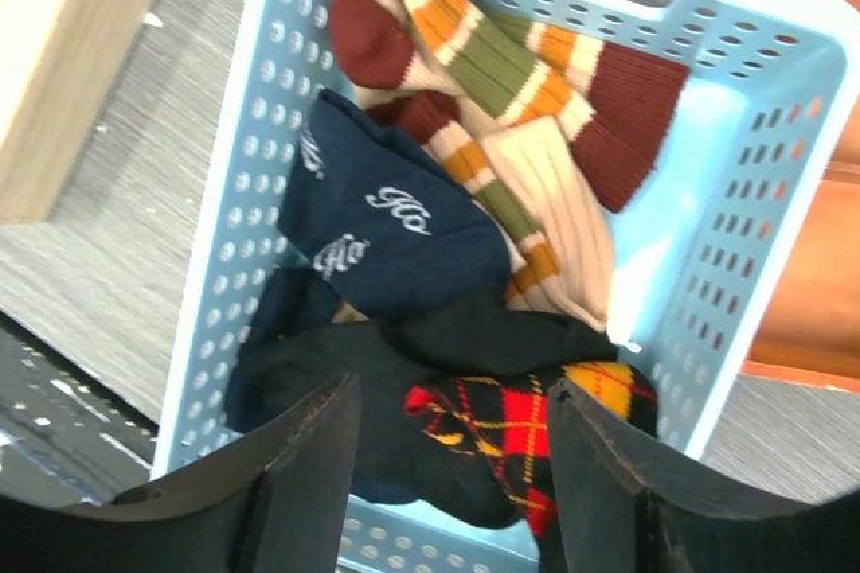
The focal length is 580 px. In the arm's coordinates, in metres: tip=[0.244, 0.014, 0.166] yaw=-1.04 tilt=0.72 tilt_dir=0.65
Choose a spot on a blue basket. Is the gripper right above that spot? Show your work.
Blue basket: pixel (774, 43)
Where the gripper would land: (478, 319)
Gap right in the picture ~ 0.108 m
Gap up in the picture ~ 0.106 m
Picture right, in the arm's axes = (cos(yaw), sin(yaw)) = (cos(-1.04), sin(-1.04)) = (0.506, -0.862)
Picture up, in the arm's axes = (-sin(yaw), cos(yaw)) = (0.862, 0.506)
Move = gap right * picture right + gap up * picture up = 0.108 * (0.506, -0.862) + 0.106 * (0.862, 0.506) = (0.146, -0.039) m
Goal = tip + move = (0.244, 0.014) + (0.146, -0.039) = (0.390, -0.025) m
Distance to move = sqrt(0.146**2 + (-0.039)**2) = 0.151 m
Lined up (within 0.02 m)? 0.151 >= 0.02, so no
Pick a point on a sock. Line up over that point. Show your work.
Sock: pixel (398, 238)
Where the gripper would land: (478, 319)
Gap right in the picture ~ -0.038 m
Gap up in the picture ~ 0.035 m
Picture right, in the arm's axes = (cos(yaw), sin(yaw)) = (cos(-1.04), sin(-1.04)) = (0.506, -0.862)
Picture up, in the arm's axes = (-sin(yaw), cos(yaw)) = (0.862, 0.506)
Move = gap right * picture right + gap up * picture up = -0.038 * (0.506, -0.862) + 0.035 * (0.862, 0.506) = (0.011, 0.050) m
Goal = tip + move = (0.244, 0.014) + (0.011, 0.050) = (0.255, 0.064) m
Distance to move = sqrt(0.011**2 + 0.050**2) = 0.051 m
Lined up before the move (within 0.02 m)? 0.051 >= 0.02, so no
